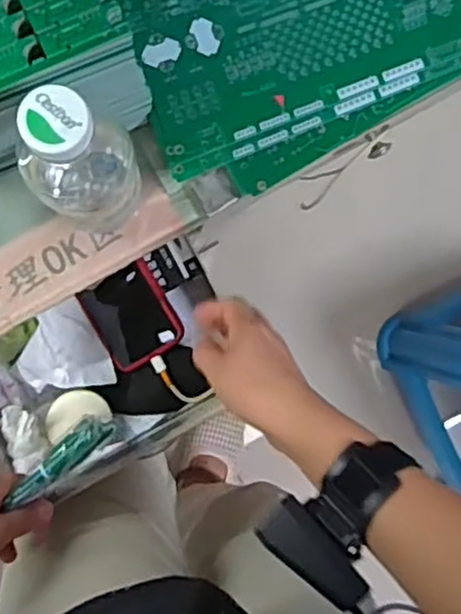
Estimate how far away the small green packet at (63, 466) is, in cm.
52.2
